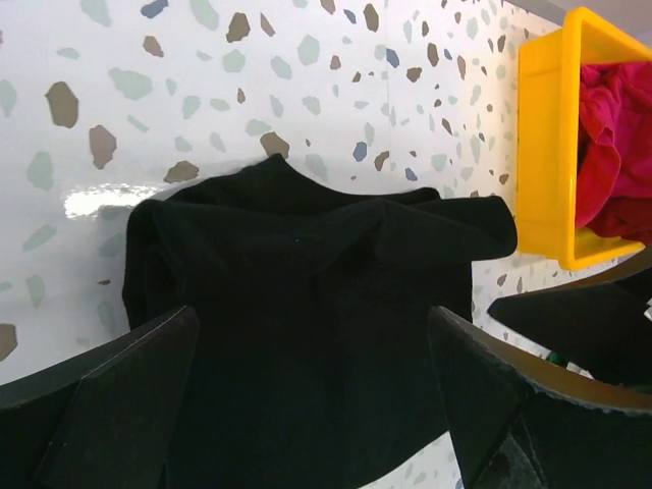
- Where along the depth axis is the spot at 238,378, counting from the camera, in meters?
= 0.214
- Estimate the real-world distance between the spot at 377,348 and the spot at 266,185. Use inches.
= 5.3
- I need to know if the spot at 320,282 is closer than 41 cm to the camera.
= Yep.
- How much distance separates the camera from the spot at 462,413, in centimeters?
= 11.1
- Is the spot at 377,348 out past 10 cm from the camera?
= Yep.
